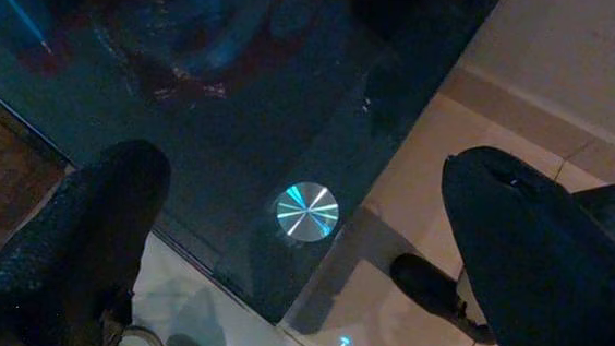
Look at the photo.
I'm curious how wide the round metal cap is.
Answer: 2.9cm
